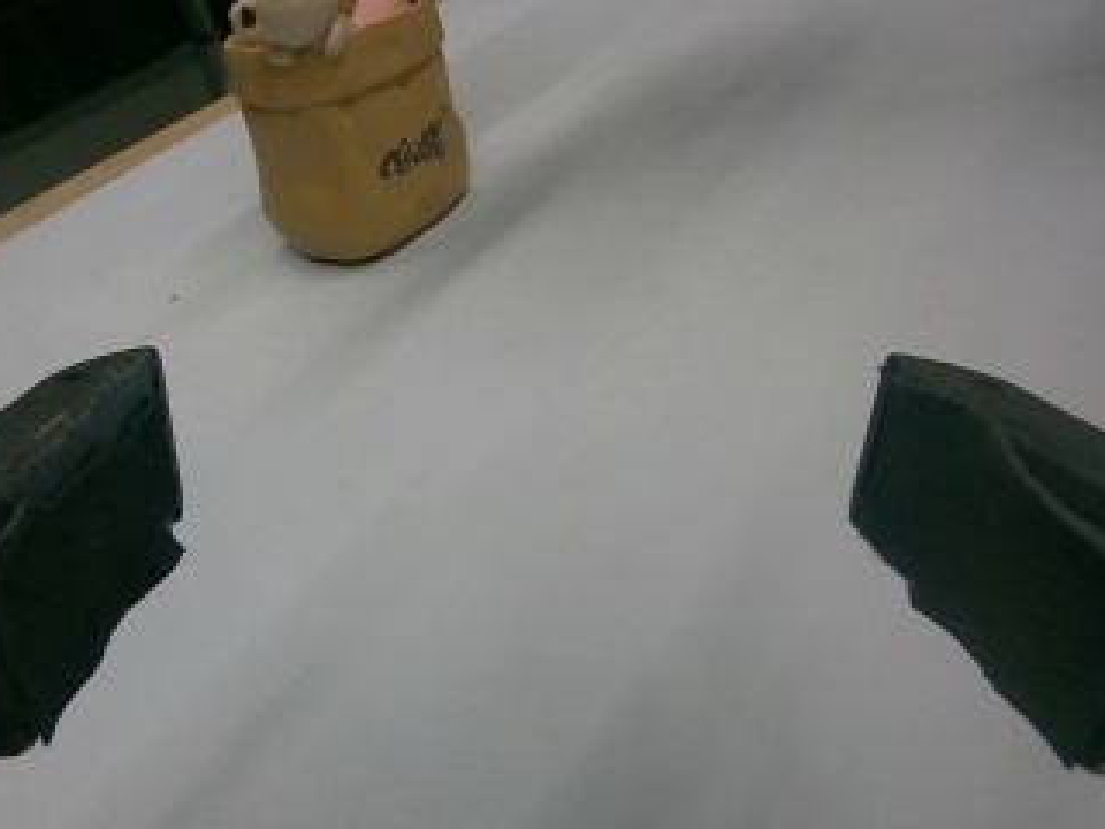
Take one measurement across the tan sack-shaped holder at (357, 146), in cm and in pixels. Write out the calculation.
True span: about 7.5 cm
Edges: (254, 141), (453, 100)
Span in pixels = sqrt((453 - 254)^2 + (141 - 100)^2) = 203 px
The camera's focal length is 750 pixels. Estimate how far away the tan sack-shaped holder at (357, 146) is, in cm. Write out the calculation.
Distance from the camera = focal length * true span / span in pixels = 750 * 7.5 / 203 = 27.7 cm
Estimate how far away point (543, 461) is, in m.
0.195
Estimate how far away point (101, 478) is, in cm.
8.1
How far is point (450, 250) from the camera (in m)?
0.282
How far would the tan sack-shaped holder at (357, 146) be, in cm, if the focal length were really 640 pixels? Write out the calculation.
Distance from the camera = focal length * true span / span in pixels = 640 * 7.5 / 203 = 23.6 cm
